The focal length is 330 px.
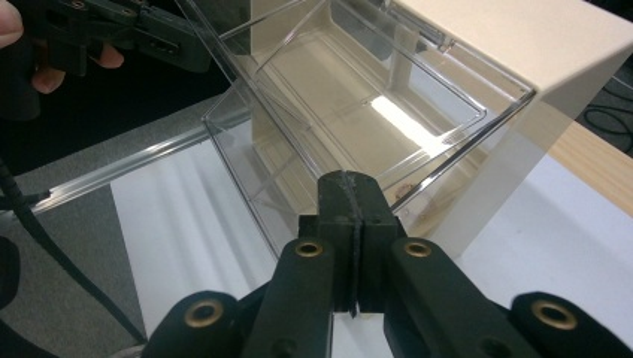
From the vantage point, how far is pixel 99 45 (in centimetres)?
21.0

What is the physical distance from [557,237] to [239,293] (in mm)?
335

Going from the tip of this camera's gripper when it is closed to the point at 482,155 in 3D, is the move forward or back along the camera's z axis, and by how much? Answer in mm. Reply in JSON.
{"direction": "forward", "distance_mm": 32}

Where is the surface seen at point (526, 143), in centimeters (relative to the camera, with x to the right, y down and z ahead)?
(10.3, -1.7, 15.8)

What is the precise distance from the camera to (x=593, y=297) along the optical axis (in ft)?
0.990

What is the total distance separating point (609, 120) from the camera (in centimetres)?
128.3

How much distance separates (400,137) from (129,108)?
983mm

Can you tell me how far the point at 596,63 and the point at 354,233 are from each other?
123 millimetres

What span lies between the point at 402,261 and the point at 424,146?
209 millimetres

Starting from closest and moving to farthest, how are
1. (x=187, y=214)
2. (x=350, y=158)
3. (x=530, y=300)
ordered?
(x=530, y=300)
(x=350, y=158)
(x=187, y=214)

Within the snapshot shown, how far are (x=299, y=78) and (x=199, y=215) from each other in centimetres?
20.1

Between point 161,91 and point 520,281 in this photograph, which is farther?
point 161,91

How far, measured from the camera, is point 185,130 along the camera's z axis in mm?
1356

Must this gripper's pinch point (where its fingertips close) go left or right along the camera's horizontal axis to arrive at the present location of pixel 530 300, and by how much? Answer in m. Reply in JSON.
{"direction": "right", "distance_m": 0.029}

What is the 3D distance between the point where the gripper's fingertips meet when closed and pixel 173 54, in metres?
0.158

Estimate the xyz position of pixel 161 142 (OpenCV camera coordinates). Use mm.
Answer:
(-632, -149, 1329)

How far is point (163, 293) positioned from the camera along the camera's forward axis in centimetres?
33.8

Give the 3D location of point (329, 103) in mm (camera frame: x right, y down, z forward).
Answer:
(12, -69, 297)

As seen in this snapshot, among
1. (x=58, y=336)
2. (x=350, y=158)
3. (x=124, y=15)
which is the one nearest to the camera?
(x=124, y=15)

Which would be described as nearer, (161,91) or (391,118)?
(391,118)

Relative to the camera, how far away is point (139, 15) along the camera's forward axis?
192mm

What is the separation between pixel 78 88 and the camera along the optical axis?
0.882m

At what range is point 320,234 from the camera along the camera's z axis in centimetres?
8.0

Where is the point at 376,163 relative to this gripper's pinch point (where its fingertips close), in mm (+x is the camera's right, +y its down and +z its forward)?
(39, -19, 144)

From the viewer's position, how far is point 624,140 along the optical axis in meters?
1.223

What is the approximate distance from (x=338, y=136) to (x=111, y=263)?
42.26 inches

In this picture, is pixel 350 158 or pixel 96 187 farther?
pixel 96 187
